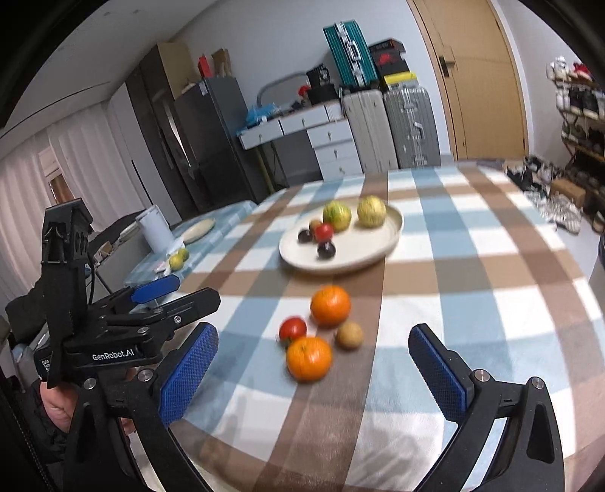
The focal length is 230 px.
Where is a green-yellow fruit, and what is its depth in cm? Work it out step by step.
Pixel: (337, 216)
Endpoints: (325, 204), (349, 226)
Size in the image = √((349 − 325)² + (226 − 204)²) = 33 px
Physical size ≈ 5.4 cm
Depth = focal length × physical size ÷ size in the image = 230 × 5.4 ÷ 33 = 37.6 cm
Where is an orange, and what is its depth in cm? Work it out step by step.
Pixel: (330, 305)
Endpoints: (310, 306), (351, 306)
Size in the image = 351 − 310 = 41 px
Physical size ≈ 4.2 cm
Depth = focal length × physical size ÷ size in the image = 230 × 4.2 ÷ 41 = 23.6 cm
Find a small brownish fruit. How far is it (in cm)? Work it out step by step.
Pixel: (350, 334)
Endpoints: (334, 336), (363, 336)
Size in the image = 363 − 334 = 29 px
Physical size ≈ 2.8 cm
Depth = focal length × physical size ÷ size in the image = 230 × 2.8 ÷ 29 = 22.2 cm
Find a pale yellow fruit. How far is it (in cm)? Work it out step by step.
Pixel: (371, 212)
Endpoints: (370, 195), (373, 228)
Size in the image = √((373 − 370)² + (228 − 195)²) = 33 px
Physical size ≈ 5.5 cm
Depth = focal length × physical size ÷ size in the image = 230 × 5.5 ÷ 33 = 38.3 cm
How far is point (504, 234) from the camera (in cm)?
26.2
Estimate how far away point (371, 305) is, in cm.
25.4
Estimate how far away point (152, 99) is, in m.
1.834
